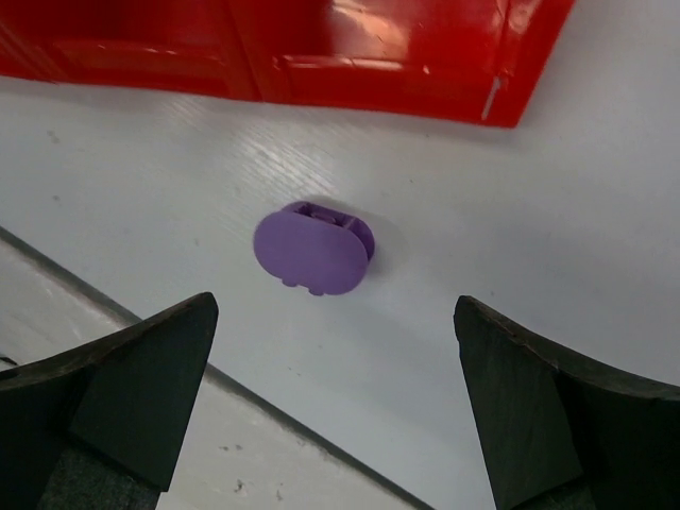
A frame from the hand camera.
larger camera distance the surface at (249, 478) or the red tray at (372, 64) ... The surface at (249, 478).
the surface at (106, 72) compared to the surface at (392, 335), nearer ... The surface at (106, 72).
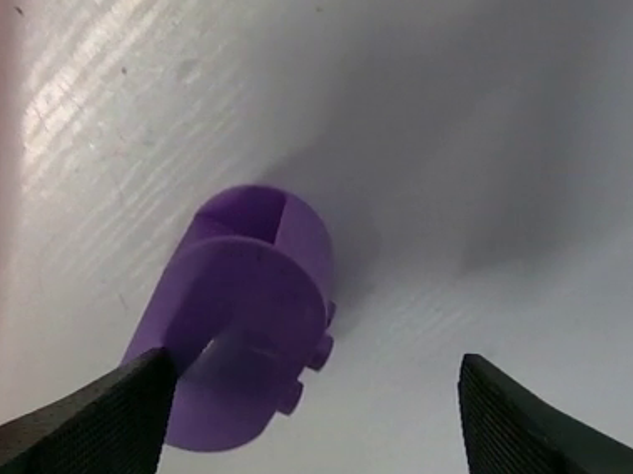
the surface at (55, 446) compared to the purple lego at (244, 317), nearer ... The surface at (55, 446).
